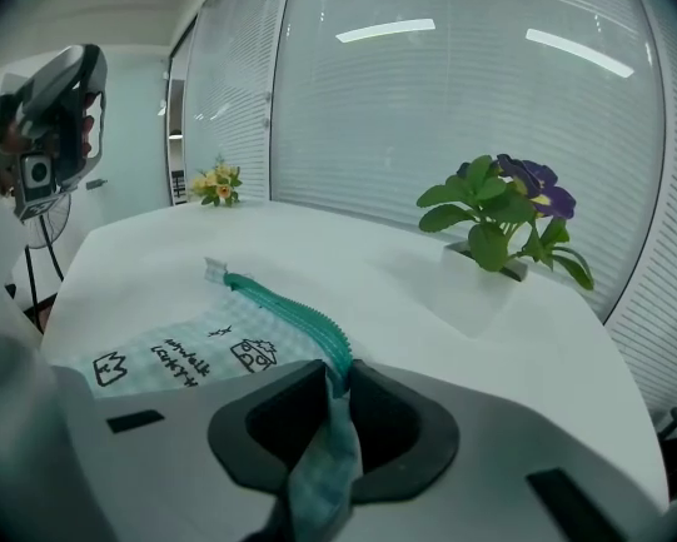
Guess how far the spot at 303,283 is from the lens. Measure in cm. I'd estimate 20.9 cm.
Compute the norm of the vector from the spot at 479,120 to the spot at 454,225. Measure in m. That's roughly 0.233 m.
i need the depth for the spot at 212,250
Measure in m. That's 0.259 m.
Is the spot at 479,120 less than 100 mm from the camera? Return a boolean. False
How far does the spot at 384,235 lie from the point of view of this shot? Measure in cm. Somewhere near 37.6 cm.
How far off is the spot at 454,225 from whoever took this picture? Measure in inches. 15.2 in.
